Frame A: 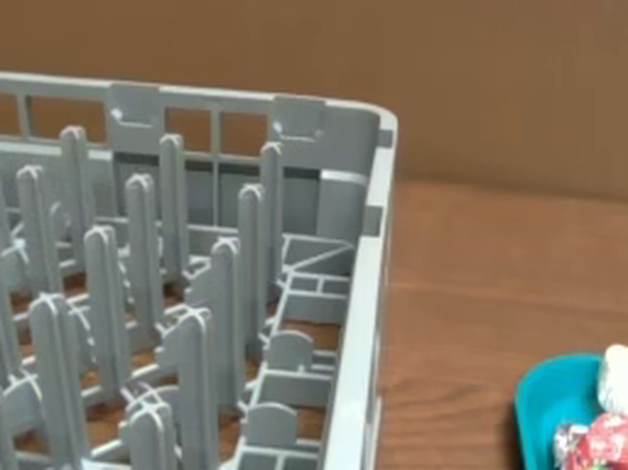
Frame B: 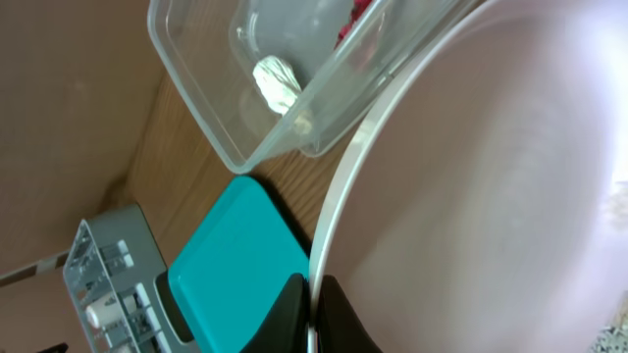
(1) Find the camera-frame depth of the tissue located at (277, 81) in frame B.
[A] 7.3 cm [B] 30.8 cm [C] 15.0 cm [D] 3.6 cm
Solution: [B] 30.8 cm
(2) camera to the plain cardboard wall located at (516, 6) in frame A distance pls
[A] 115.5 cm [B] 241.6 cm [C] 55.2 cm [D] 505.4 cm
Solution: [C] 55.2 cm
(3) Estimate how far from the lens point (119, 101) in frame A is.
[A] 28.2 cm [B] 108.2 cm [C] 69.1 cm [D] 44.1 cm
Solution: [D] 44.1 cm
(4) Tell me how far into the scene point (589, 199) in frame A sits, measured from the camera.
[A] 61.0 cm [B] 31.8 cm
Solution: [A] 61.0 cm
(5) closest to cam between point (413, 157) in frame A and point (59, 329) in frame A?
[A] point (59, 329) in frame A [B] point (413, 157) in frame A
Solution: [A] point (59, 329) in frame A
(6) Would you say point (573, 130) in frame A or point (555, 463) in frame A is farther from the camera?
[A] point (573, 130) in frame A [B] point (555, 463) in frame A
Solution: [A] point (573, 130) in frame A
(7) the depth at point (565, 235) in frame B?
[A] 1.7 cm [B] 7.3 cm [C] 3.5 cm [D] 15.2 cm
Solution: [D] 15.2 cm
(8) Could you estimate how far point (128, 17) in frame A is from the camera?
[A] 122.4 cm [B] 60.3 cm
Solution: [B] 60.3 cm
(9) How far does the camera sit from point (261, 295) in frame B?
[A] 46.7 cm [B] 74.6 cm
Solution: [A] 46.7 cm
